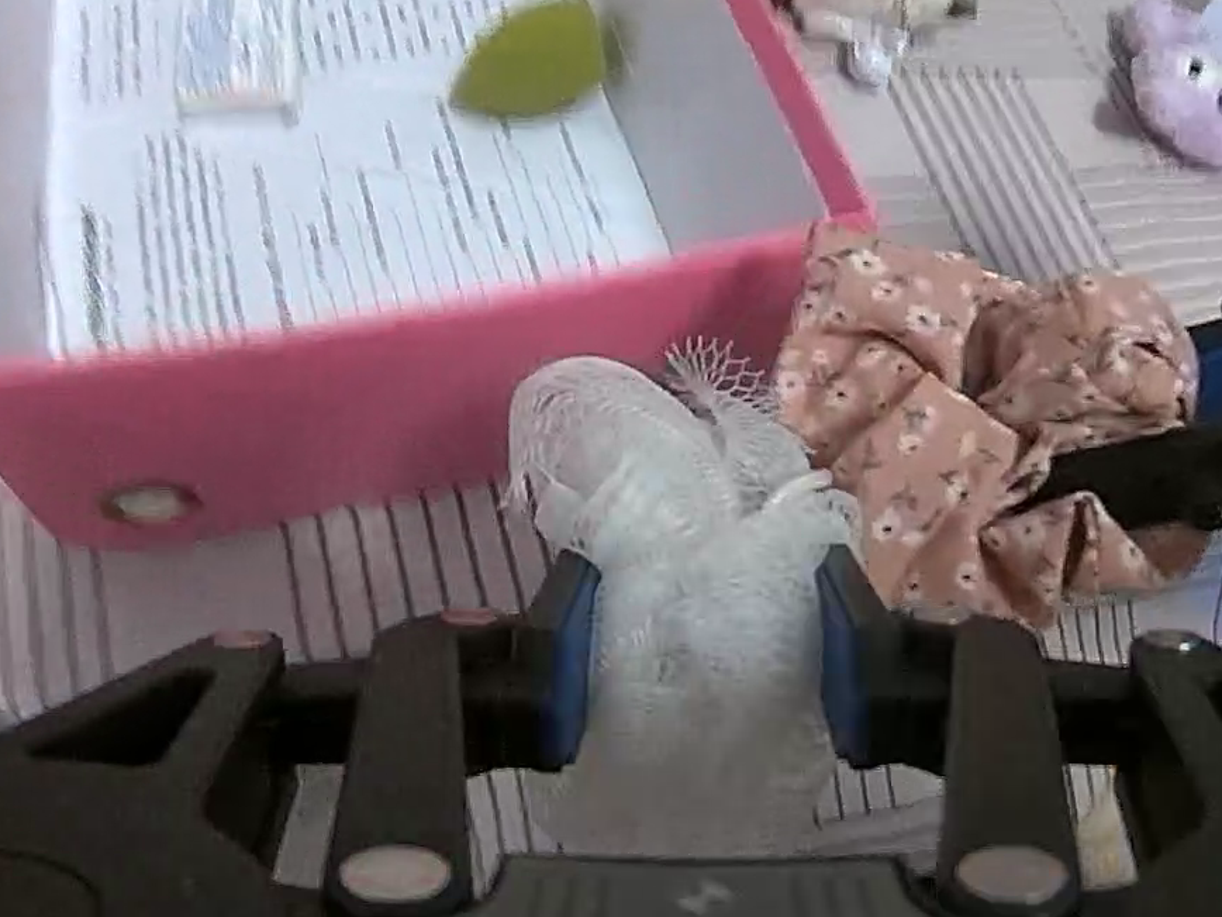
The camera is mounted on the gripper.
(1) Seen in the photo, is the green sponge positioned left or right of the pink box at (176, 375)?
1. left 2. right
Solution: 2. right
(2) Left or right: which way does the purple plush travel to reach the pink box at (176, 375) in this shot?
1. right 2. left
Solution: 2. left
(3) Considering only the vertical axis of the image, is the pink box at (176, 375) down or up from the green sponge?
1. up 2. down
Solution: 2. down
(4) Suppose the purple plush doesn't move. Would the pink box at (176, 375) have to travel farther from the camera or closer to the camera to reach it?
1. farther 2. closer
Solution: 1. farther
